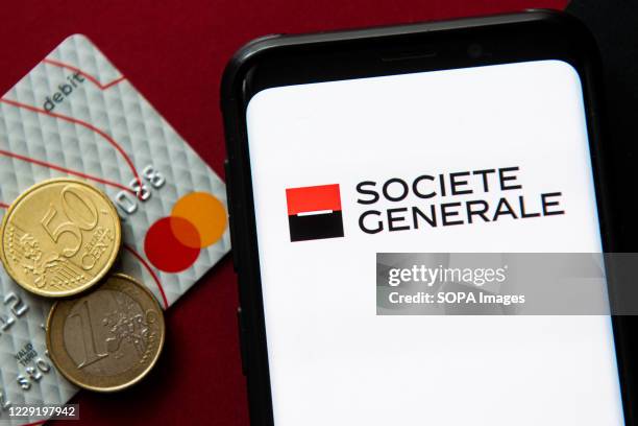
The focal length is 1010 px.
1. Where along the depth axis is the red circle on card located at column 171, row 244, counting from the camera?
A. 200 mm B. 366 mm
A. 200 mm
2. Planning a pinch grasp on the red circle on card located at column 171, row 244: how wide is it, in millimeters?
11 mm
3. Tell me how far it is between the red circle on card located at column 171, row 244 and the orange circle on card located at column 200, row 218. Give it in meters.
0.008 m
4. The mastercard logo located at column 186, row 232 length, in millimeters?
18 mm
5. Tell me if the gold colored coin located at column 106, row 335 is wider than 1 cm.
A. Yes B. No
A. Yes
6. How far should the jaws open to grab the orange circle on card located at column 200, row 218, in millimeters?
11 mm
